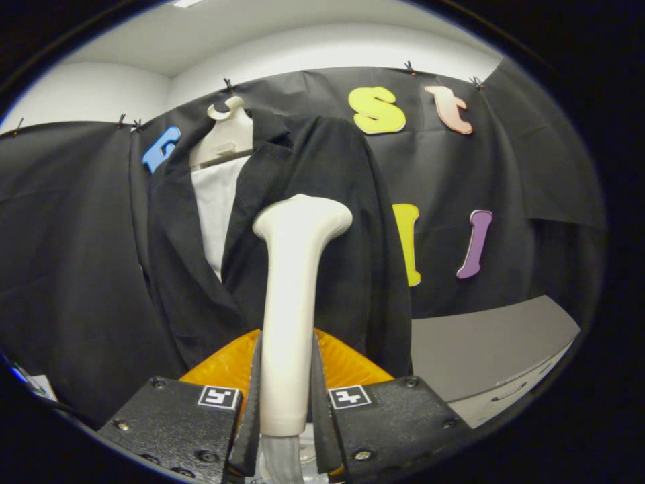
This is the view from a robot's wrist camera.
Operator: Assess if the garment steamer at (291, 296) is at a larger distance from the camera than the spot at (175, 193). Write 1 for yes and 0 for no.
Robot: 0
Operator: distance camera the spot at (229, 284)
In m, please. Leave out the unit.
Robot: 0.272
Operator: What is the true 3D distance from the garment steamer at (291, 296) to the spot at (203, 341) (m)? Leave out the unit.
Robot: 0.280
